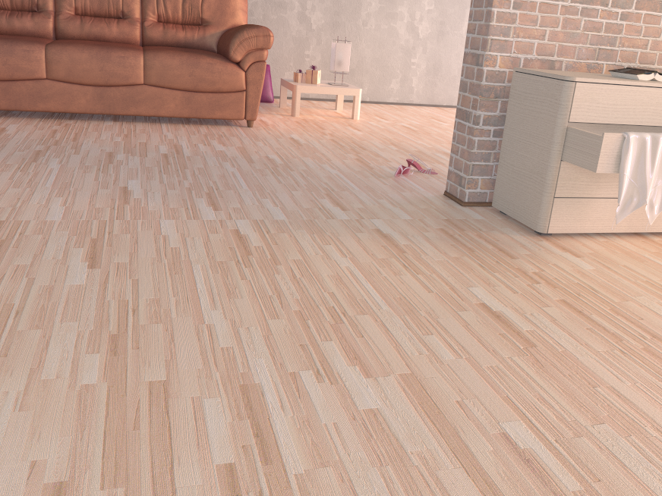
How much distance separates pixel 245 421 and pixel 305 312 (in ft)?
1.73

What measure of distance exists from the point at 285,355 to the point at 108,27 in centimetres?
384

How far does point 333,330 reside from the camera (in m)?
1.69

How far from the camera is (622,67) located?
2966 millimetres

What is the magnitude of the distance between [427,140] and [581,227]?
2.14m

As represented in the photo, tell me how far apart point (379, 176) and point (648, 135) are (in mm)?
1410

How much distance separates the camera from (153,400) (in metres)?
1.33

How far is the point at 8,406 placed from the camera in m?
1.28

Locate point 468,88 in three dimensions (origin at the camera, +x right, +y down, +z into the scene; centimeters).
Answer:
(60, -70, 293)

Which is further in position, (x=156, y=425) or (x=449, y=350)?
(x=449, y=350)

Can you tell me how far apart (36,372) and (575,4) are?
2.51 meters

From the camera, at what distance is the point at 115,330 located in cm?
160

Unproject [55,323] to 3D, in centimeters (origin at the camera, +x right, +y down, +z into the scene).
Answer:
(-65, 18, 161)

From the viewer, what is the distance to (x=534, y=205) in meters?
2.63

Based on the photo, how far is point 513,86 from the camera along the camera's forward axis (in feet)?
9.07

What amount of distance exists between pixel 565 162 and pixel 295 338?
142 cm

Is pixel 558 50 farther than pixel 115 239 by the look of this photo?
Yes

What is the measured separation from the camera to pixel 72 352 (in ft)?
4.89

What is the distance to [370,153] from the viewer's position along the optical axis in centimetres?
402

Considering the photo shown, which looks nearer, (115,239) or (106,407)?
(106,407)

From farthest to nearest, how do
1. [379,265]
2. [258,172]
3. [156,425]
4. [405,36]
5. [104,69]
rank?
[405,36] > [104,69] > [258,172] > [379,265] > [156,425]

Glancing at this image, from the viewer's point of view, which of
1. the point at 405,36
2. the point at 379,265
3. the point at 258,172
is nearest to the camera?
the point at 379,265

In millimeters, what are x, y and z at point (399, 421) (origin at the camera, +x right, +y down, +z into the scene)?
(136, 342, 1319)
